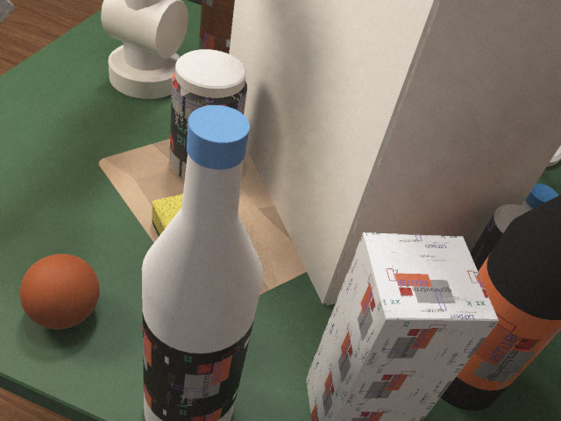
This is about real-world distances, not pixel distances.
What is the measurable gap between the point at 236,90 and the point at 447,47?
26.9 cm

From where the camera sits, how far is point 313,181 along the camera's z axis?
0.563 meters

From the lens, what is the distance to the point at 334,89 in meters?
0.495

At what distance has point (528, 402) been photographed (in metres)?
0.543

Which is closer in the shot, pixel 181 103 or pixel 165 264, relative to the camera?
pixel 165 264

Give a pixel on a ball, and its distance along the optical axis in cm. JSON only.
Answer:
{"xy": [60, 291], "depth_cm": 47.6}

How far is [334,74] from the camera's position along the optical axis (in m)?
0.491

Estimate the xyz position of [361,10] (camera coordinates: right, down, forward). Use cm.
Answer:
(6.2, -15.4, 43.6)

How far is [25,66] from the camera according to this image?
2.597ft

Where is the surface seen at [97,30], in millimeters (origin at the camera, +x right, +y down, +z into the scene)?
(-287, -283, 889)

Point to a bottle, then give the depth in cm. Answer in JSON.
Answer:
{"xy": [201, 281], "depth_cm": 32.1}

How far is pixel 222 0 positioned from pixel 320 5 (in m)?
0.283

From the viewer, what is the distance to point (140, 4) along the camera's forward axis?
70.4 centimetres

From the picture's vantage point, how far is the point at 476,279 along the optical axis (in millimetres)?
368

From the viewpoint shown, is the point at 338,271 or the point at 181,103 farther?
the point at 181,103

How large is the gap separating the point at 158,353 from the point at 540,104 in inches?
14.18

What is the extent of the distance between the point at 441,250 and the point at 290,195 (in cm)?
26.5

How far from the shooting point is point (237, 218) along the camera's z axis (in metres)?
0.323

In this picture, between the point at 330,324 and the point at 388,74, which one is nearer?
the point at 388,74
